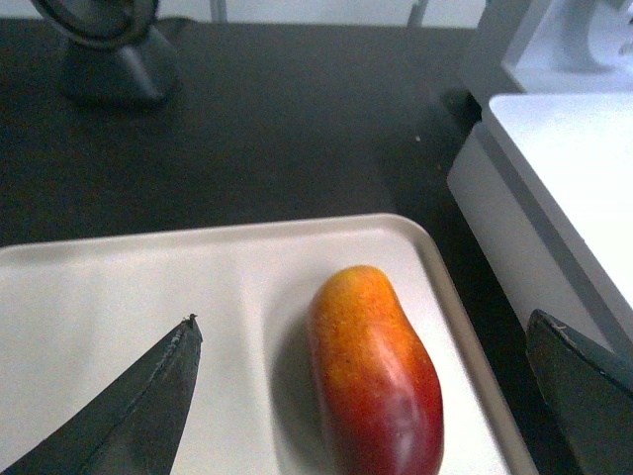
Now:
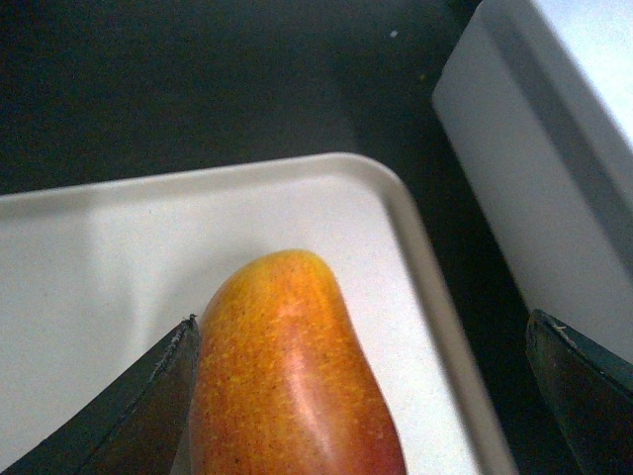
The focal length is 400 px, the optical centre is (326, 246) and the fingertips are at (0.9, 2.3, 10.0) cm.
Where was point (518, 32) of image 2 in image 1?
[499, 148]
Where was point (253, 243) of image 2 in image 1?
[330, 268]
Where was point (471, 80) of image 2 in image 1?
[472, 173]
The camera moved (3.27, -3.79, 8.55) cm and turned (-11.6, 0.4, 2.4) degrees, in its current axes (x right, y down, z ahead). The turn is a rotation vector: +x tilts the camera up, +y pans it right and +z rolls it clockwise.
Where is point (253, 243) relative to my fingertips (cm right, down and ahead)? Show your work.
Match in image 1: (330, 268)
Lens distortion: small
With the camera's turn undone = (330, 268) rotated by (11.6, -0.4, -2.4) degrees = (326, 186)
Disparity in x = 326 - 253 = 73 px
Pixels from centre = 326 - 326 = 0 px
Depth = (focal length · move right - pixels from centre · move ahead) / disparity = (400 · 3.27 - 0 · 8.55) / 73 = (1308 - 0) / 73 = 1308 / 73 = 17.9 cm
Right of the camera = (x - centre x) · depth / focal length = (253 - 326) · 17.9 / 400 = -3.3 cm
Down from the camera = (y - centre y) · depth / focal length = (243 - 246) · 17.9 / 400 = -0.1 cm
From the fingertips = (right, down, depth) - fingertips = (-3.3, -0.1, 17.9) - (0.9, 2.3, 10.0) = (-4.2, -2.4, 7.9) cm
Between the fingers? no
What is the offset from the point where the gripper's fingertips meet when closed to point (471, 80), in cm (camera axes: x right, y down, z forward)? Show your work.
Match in image 1: (472, 173)
Lens distortion: small
With the camera's turn undone = (472, 173) rotated by (11.6, -0.4, -2.4) degrees = (473, 79)
Disparity in x = 473 - 471 = 2 px, too small to triangulate
Depth ≈ 17.0 cm
Right of the camera = (x - centre x) · depth / focal length = (471 - 326) · 17.0 / 400 = 6.2 cm
Down from the camera = (y - centre y) · depth / focal length = (80 - 246) · 17.0 / 400 = -7.1 cm
From the fingertips = (right, down, depth) - fingertips = (6.2, -7.1, 17.0) - (0.9, 2.3, 10.0) = (5.3, -9.4, 7.0) cm
Between the fingers? no
